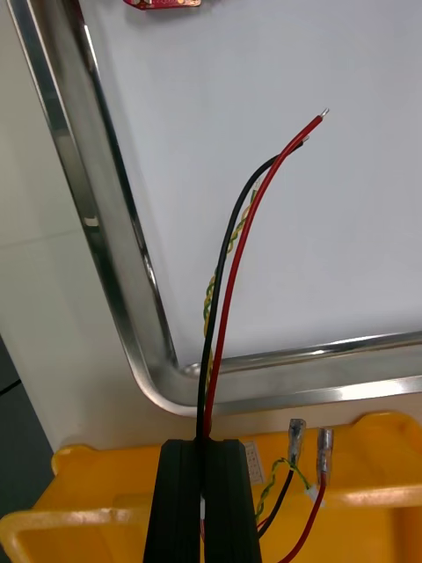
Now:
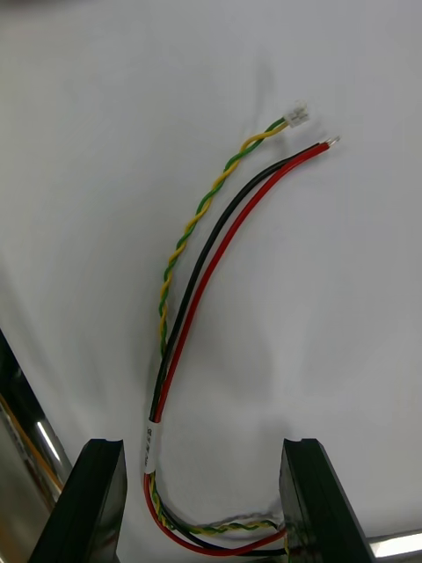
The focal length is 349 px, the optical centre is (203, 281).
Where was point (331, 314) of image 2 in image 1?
[300, 181]
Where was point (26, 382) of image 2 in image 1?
[137, 214]
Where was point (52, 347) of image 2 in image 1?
[153, 193]
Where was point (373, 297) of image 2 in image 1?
[323, 172]
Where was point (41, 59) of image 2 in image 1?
[169, 44]
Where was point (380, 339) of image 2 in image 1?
[328, 199]
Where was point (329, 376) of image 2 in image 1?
[300, 220]
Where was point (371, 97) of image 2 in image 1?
[320, 64]
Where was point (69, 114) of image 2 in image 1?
[178, 70]
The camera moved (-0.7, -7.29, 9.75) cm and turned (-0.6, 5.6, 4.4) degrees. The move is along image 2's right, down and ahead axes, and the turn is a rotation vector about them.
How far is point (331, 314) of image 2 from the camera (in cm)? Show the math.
Match in image 1: (300, 181)
Lens distortion: small
Without the rotation = (300, 181) rotated by (0.6, -5.6, -4.4) degrees = (257, 173)
Disparity in y = 173 − 314 = -141 px
Pixels from centre = 173 − 281 = -108 px
Depth = (focal length × move down − pixels from centre × move ahead) ÷ disparity = (349 × (-7.29) − (-108) × 9.75) ÷ (-141) = (-2544.21 − (-1053)) ÷ (-141) = -1491.21 ÷ (-141) = 10.6 cm
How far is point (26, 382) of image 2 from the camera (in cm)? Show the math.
Match in image 1: (137, 214)
Lens distortion: small
Without the rotation = (137, 214) rotated by (0.6, -5.6, -4.4) degrees = (95, 215)
Disparity in y = 215 − 382 = -167 px
Pixels from centre = 215 − 281 = -66 px
Depth = (focal length × move down − pixels from centre × move ahead) ÷ disparity = (349 × (-7.29) − (-66) × 9.75) ÷ (-167) = (-2544.21 − (-643.5)) ÷ (-167) = -1900.71 ÷ (-167) = 11.4 cm
